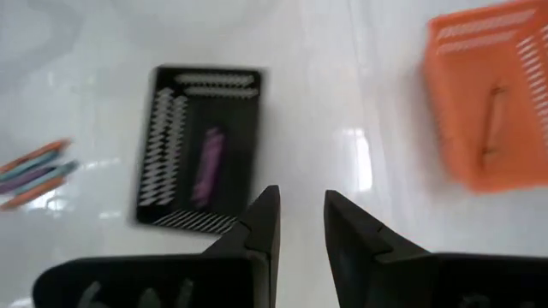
Q: How far do I need to slide sideways to line up with the orange basket seen at (485,59)?
A: 20.1 centimeters right
Q: In the wrist camera image, does the gripper need to move up or down to point straight at the orange basket seen at (485,59)?
A: Up
Q: What is the projected distance from the fingertips to the orange basket seen at (485,59) along the approach direction?
A: 19.8 centimeters
